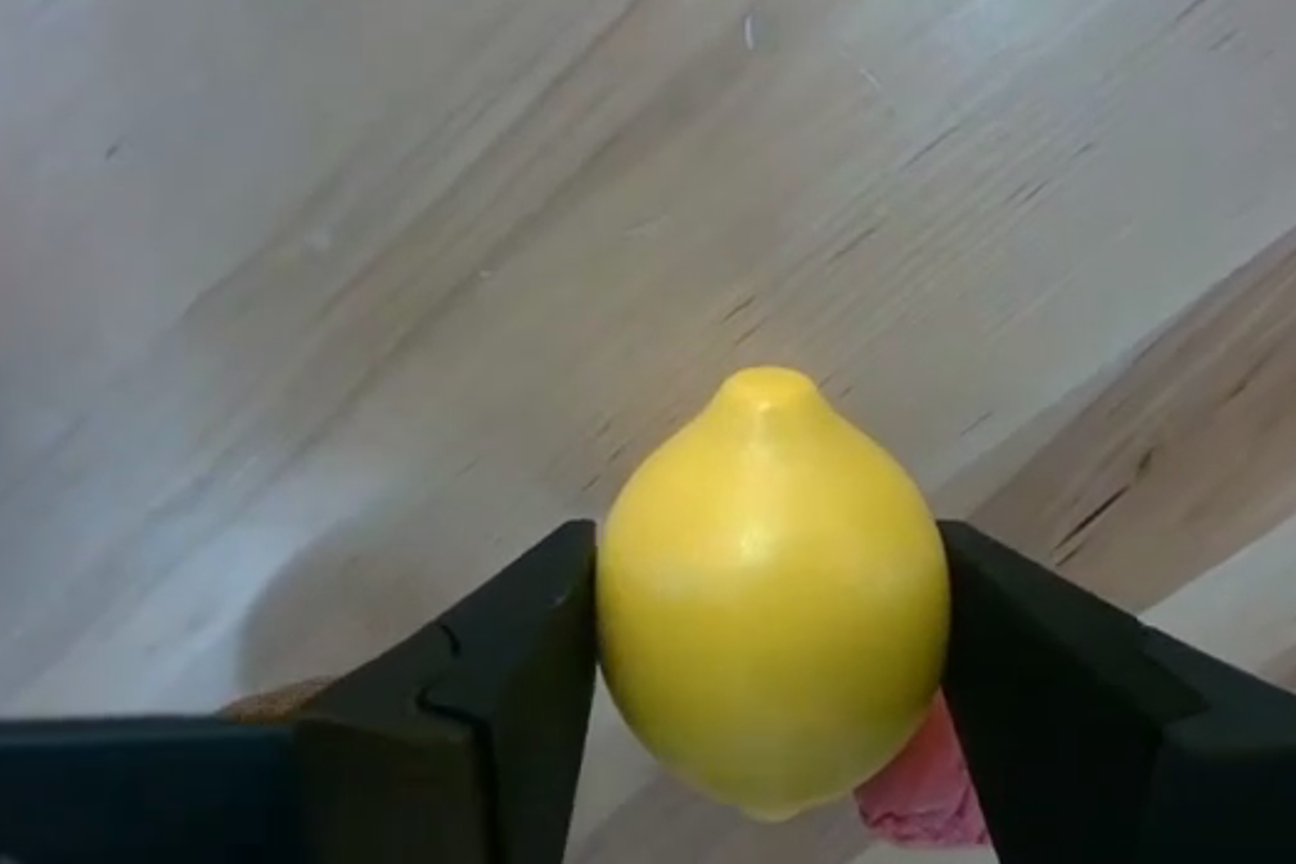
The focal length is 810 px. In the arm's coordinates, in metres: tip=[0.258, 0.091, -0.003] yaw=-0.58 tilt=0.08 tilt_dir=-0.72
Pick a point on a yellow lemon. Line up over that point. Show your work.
Yellow lemon: at (773, 589)
Where the gripper would land: (781, 564)
Error right in the image ~ -0.005 m
Error up in the image ~ 0.011 m, after correcting for the viewing angle (in raw pixels, the point is below the landing spot)
Image right, in the arm's axes = (cos(yaw), sin(yaw)) = (cos(-0.58), sin(-0.58)) = (0.836, -0.548)
Image up, in the arm's axes = (-sin(yaw), cos(yaw)) = (0.548, 0.836)
Move = error right * image right + error up * image up = -0.005 * (0.836, -0.548) + 0.011 * (0.548, 0.836) = (0.002, 0.012) m
Goal = tip + move = (0.258, 0.091) + (0.002, 0.012) = (0.260, 0.103) m
Length of the move = sqrt(0.002**2 + 0.012**2) = 0.012 m
Already lined up (within 0.02 m)? 0.012 < 0.02, so yes
